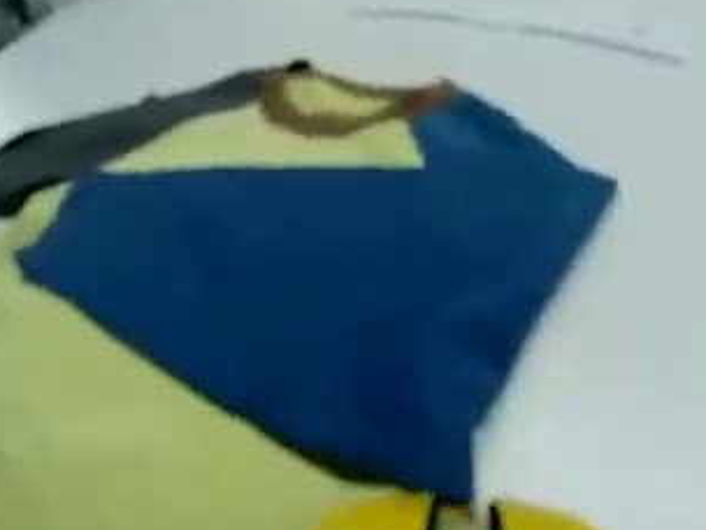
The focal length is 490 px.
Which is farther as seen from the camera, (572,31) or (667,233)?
(572,31)

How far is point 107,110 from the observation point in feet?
1.292

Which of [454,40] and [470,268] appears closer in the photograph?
[470,268]

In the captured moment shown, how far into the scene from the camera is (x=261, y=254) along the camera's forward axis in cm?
20.7

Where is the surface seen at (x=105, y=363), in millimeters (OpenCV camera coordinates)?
(-112, 42, 194)

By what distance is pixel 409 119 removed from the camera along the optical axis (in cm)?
24.9

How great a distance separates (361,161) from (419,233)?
0.062 meters

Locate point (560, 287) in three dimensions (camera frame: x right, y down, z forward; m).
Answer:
(0.074, 0.008, 0.164)

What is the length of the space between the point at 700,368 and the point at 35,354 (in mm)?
290

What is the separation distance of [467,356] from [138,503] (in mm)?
128

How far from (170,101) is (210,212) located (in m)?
0.175

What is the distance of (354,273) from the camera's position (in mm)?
187

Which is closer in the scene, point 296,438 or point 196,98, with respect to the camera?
point 296,438

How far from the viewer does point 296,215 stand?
218 millimetres

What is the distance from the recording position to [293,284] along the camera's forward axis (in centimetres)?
19.1

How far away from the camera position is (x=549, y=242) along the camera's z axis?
6.79 inches

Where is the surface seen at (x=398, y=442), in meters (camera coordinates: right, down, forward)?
(0.012, 0.052, 0.136)

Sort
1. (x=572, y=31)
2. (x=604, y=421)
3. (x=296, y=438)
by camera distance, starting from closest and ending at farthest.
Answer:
(x=604, y=421) → (x=296, y=438) → (x=572, y=31)

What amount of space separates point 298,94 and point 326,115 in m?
0.039

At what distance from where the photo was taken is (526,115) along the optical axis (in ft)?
0.794

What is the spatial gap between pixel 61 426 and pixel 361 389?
0.451 ft

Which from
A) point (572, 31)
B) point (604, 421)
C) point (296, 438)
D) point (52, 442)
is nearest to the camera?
point (604, 421)

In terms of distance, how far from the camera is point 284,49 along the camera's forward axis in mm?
378
